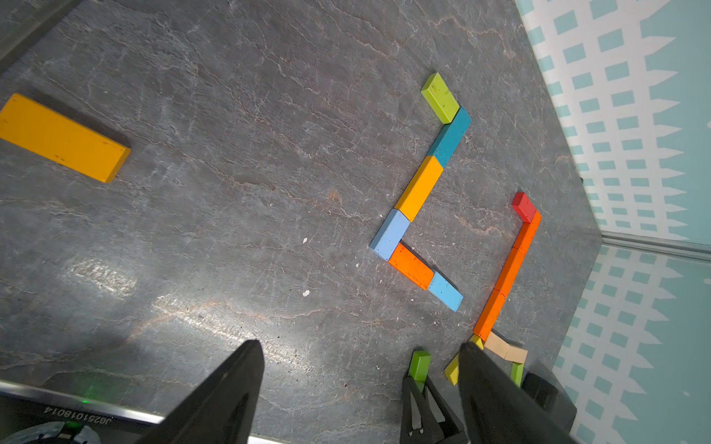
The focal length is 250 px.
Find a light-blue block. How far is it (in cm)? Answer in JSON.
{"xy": [396, 224], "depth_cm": 33.0}
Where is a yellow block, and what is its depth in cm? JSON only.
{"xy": [413, 198], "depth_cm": 33.9}
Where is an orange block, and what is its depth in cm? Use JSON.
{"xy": [406, 262], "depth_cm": 34.7}
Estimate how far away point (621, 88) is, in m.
0.471
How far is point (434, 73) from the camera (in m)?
0.337
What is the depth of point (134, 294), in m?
0.214
